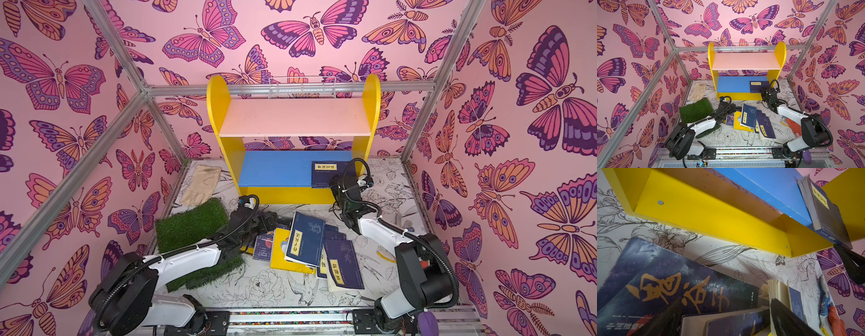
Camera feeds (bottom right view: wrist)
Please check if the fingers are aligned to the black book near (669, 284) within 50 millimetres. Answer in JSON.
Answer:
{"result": false}
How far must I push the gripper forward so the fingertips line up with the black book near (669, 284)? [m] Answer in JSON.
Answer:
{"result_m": 0.022}
